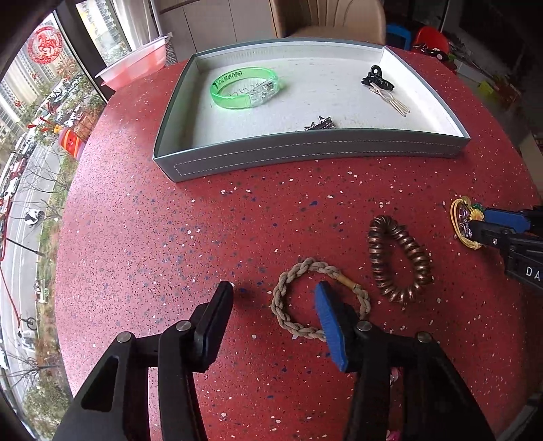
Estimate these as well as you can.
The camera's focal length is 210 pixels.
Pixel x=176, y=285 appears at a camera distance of 13.3 centimeters.
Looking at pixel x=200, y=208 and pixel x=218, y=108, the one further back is pixel x=218, y=108.
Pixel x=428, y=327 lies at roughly 11.0 centimeters from the camera.
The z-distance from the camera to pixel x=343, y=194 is 14.8 centimeters.
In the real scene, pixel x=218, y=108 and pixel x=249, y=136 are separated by 6.1 centimeters, point to point.
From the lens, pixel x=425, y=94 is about 16.4 centimeters away.
